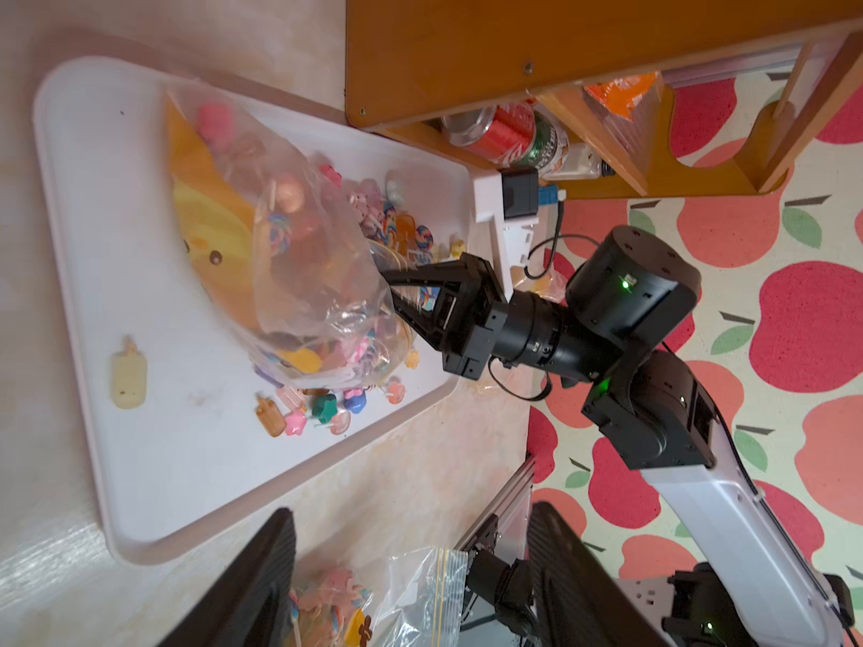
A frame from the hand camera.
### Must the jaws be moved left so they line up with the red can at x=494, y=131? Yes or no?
No

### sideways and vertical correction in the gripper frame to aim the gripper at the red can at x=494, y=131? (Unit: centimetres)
Right by 8 centimetres, then up by 8 centimetres

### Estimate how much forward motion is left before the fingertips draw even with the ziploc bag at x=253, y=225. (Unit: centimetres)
~13 centimetres

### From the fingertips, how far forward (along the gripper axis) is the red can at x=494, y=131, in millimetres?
~314 millimetres

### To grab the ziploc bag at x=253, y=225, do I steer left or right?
Left

